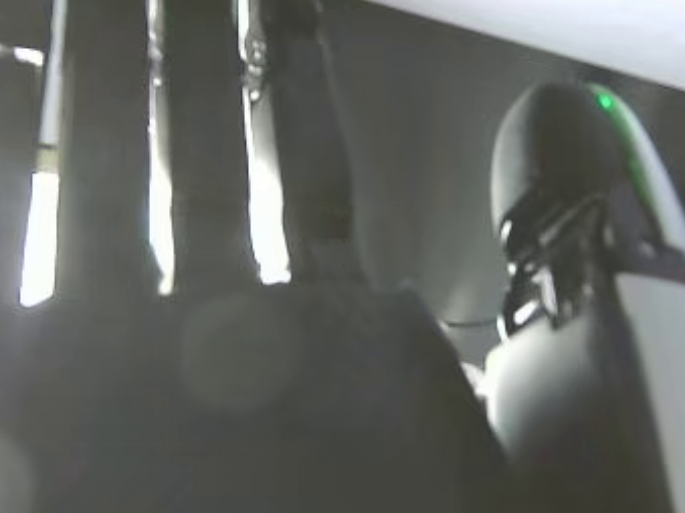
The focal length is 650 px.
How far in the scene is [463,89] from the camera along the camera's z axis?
0.801 metres

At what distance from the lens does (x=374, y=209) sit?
82.1 cm

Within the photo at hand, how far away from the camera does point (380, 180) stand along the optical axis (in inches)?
32.16

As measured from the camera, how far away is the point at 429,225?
821 mm

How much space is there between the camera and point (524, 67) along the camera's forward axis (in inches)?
31.43

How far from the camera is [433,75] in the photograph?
31.48 inches

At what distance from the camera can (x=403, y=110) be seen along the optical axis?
2.642 feet
